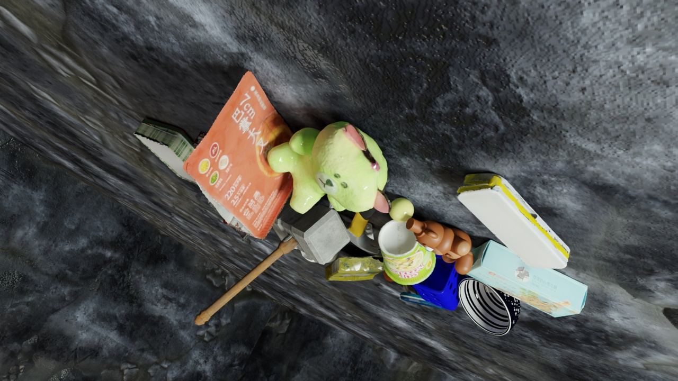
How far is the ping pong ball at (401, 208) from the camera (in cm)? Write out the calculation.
Edges: (389, 211), (414, 211)
Actual size ≈ 4.0 cm
Size in the image = 414 - 389 = 25 px
Focal length ≈ 490 px
Depth = focal length * actual size / size in the image = 490 * 4.0 / 25 = 78.4 cm
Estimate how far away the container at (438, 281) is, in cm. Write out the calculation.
Edges: (413, 285), (455, 309)
Actual size ≈ 9.6 cm
Size in the image = sqrt((455 - 413)^2 + (309 - 285)^2) = 48 px
Depth = focal length * actual size / size in the image = 490 * 9.6 / 48 = 98.0 cm
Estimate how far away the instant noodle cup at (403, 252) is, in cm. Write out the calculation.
Edges: (380, 229), (425, 279)
Actual size ≈ 11.9 cm
Size in the image = sqrt((425 - 380)^2 + (279 - 229)^2) = 67 px
Depth = focal length * actual size / size in the image = 490 * 11.9 / 67 = 87.0 cm
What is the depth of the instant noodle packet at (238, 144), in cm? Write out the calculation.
Edges: (247, 71), (261, 238)
Actual size ≈ 24.5 cm
Size in the image = sqrt((261 - 247)^2 + (238 - 71)^2) = 168 px
Depth = focal length * actual size / size in the image = 490 * 24.5 / 168 = 71.5 cm
